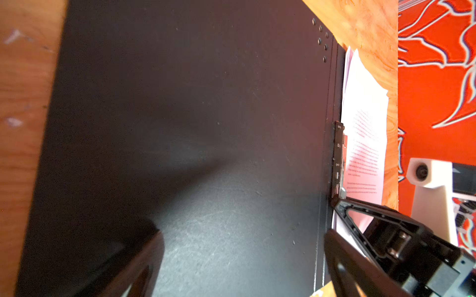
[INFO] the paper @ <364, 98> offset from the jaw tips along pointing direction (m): 0.24
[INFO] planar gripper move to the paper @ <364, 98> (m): right: 0.22, up: 0.02
